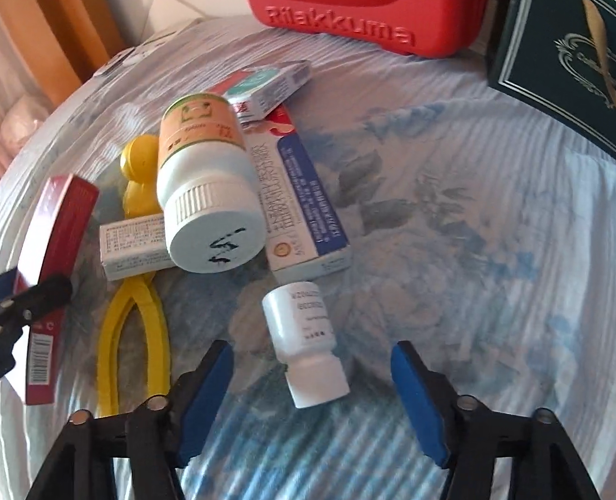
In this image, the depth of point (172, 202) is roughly 11.0 centimetres.
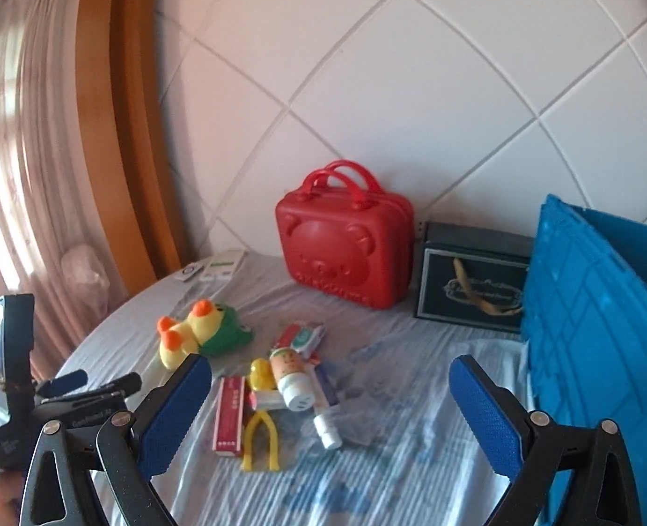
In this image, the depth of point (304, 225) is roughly 57.8 centimetres.
